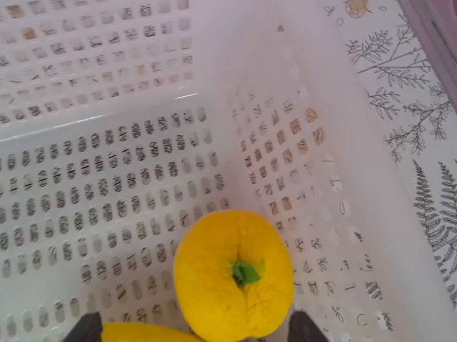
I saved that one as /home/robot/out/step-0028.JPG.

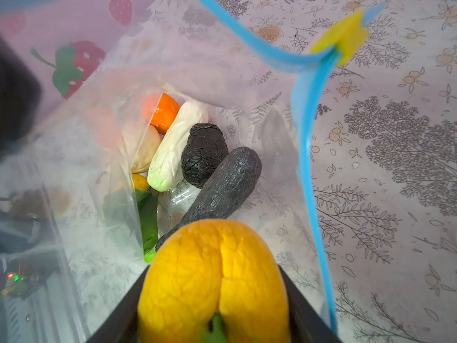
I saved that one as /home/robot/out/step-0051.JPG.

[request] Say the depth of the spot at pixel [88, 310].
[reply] 0.256 m
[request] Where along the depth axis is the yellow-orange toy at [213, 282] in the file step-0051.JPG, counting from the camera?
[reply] 0.064 m
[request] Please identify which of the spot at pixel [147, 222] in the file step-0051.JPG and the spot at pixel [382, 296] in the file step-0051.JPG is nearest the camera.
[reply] the spot at pixel [382, 296] in the file step-0051.JPG
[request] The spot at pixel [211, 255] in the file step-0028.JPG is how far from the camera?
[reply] 0.171 m
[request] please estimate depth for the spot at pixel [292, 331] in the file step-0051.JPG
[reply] 0.071 m
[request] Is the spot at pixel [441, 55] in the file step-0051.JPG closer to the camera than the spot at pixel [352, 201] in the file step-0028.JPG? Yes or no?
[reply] no
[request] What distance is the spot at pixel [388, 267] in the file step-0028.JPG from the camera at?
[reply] 0.144 m
